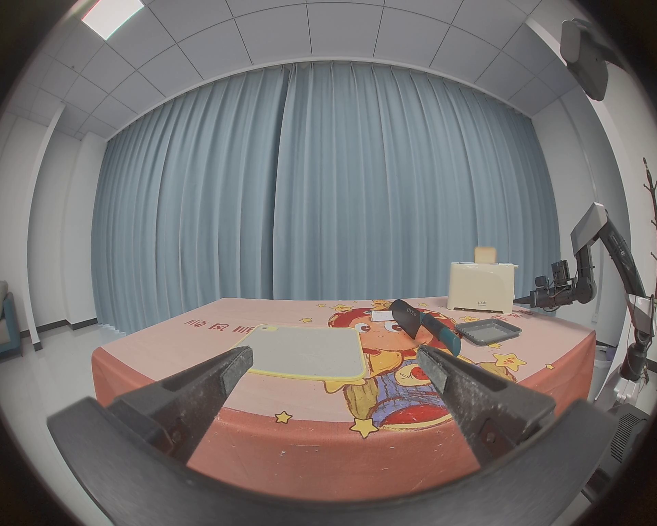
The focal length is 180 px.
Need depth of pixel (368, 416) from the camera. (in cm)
16.3cm
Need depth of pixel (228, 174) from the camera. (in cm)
121.9cm
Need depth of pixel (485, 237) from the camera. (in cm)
119.9cm
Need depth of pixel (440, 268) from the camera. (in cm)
121.9cm
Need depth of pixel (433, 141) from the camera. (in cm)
119.1cm
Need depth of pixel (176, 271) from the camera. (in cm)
124.5cm
